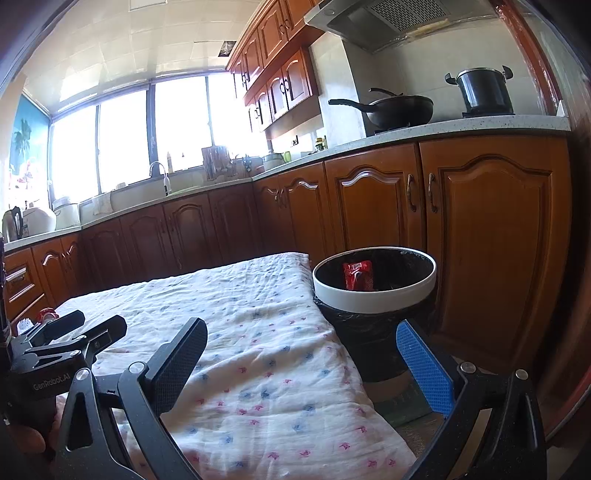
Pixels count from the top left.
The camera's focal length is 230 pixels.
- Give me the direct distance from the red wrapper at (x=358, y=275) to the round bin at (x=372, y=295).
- 0.117 m
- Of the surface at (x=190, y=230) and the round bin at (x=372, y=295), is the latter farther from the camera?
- no
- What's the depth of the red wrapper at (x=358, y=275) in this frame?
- 0.377 m
